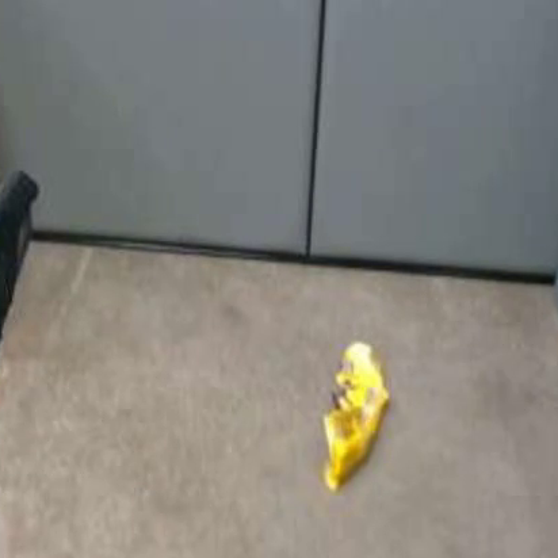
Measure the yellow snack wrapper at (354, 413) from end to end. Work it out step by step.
Real size ~ 17.5 cm
Opposite edges: (333, 490), (372, 351)
Apparent size = sqrt((372 - 333)**2 + (490 - 351)**2) = 144 px
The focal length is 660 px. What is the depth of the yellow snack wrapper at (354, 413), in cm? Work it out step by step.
Depth = focal length * real size / apparent size = 660 * 17.5 / 144 = 80.2 cm
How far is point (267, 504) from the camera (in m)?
0.730
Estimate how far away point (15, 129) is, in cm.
106.4
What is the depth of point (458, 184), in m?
1.054
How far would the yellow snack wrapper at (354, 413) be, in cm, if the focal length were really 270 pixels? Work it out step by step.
Depth = focal length * real size / apparent size = 270 * 17.5 / 144 = 32.8 cm
